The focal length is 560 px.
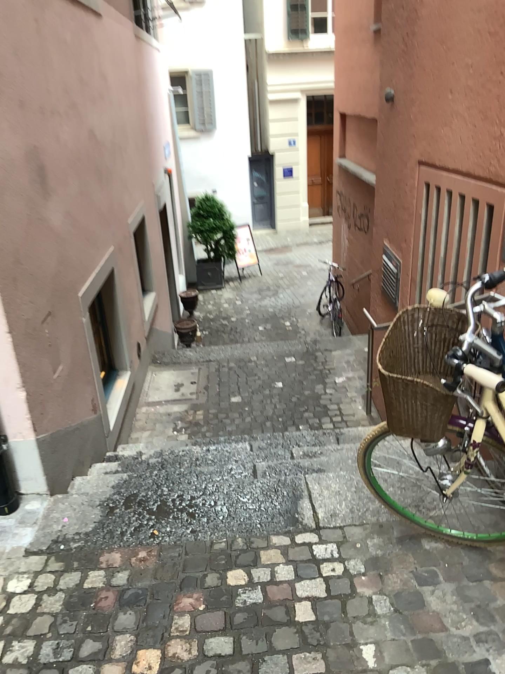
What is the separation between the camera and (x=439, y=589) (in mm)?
2043

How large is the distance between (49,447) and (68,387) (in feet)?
1.48

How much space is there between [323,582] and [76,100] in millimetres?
3257

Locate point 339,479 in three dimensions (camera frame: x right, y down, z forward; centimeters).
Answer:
(45, 76, 285)

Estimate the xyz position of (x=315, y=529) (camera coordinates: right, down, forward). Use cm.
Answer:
(27, 85, 241)

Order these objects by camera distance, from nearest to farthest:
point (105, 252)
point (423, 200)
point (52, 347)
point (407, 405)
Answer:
point (407, 405)
point (52, 347)
point (423, 200)
point (105, 252)

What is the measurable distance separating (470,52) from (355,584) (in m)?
2.39

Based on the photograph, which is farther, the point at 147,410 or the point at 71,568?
the point at 147,410

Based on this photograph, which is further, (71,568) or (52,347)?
(52,347)

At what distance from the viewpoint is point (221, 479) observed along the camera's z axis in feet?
9.57

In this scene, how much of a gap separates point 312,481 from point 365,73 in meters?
2.98

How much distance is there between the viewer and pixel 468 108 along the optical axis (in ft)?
8.89

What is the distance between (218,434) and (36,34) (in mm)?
2890

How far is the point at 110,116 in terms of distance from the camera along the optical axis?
4840 millimetres

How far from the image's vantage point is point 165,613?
202 centimetres

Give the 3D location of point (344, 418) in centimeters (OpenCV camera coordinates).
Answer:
(76, 72, 457)

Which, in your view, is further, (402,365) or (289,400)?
(289,400)

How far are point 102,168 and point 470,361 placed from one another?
3.59m

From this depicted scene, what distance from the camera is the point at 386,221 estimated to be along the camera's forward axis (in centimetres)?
430

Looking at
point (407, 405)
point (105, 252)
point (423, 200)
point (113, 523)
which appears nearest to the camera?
point (407, 405)

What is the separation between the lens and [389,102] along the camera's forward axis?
3.96 meters

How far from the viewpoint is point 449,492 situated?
6.76 feet

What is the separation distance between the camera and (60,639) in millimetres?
1936
